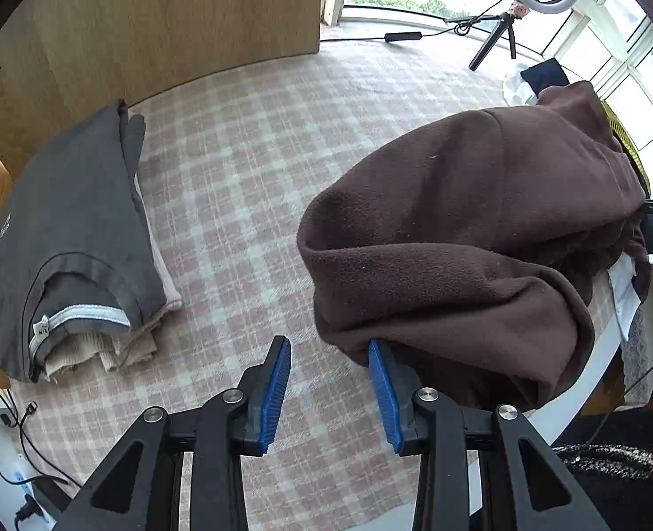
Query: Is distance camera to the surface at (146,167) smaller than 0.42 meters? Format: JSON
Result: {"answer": true}
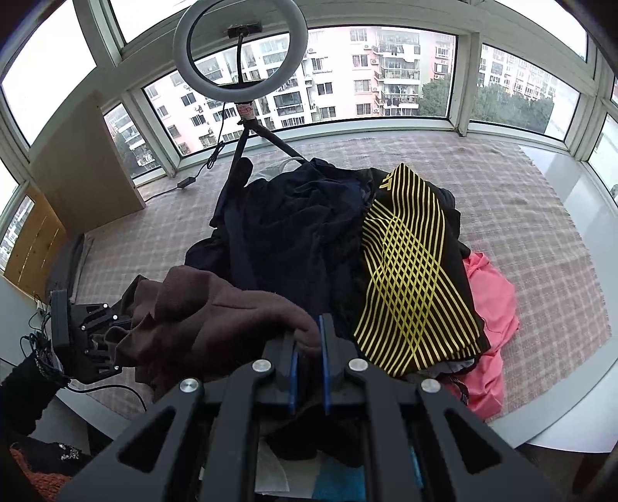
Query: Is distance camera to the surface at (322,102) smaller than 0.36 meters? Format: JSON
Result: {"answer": false}
